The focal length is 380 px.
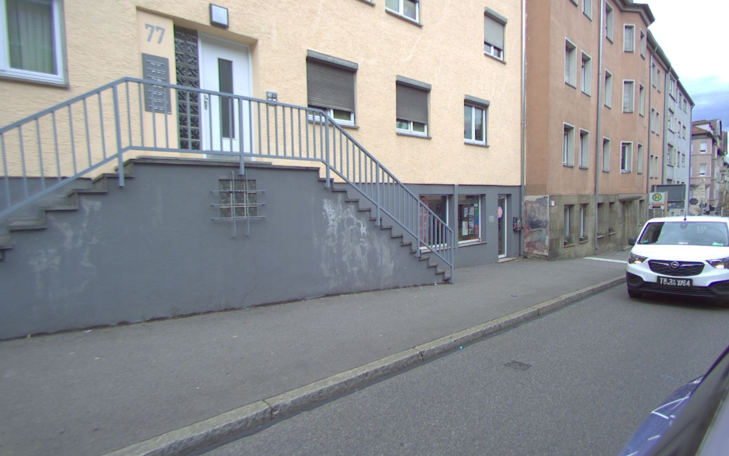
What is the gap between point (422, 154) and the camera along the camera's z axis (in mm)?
10016

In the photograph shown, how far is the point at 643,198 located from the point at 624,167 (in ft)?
18.4

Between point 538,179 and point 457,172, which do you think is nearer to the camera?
point 457,172

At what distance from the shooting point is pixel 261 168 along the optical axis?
5.73 meters

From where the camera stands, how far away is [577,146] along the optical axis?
1510cm

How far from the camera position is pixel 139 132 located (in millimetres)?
5721

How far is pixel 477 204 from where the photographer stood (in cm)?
1252

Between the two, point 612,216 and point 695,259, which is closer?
point 695,259

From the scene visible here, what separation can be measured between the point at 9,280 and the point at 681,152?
149 ft

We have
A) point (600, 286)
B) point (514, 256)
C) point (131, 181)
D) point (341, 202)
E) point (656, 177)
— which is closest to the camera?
point (131, 181)

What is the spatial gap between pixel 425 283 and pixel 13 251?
22.0 feet

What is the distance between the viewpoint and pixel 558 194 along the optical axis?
13738mm

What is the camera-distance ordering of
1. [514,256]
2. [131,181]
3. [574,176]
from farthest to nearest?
[574,176]
[514,256]
[131,181]

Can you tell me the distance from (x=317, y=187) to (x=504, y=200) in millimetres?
9191

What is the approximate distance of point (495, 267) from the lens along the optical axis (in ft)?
37.0

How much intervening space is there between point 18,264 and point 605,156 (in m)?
21.9

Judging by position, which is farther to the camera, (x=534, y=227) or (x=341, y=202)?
(x=534, y=227)

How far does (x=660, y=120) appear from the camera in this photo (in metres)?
28.0

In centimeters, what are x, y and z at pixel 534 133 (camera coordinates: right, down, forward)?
(602, -321, 1348)

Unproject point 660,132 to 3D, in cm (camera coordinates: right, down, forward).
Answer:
(2104, -652, 2722)

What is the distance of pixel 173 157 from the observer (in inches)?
231

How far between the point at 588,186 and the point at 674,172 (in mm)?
21401

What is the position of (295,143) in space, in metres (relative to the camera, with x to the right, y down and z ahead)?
(-1.38, -1.61, 7.49)
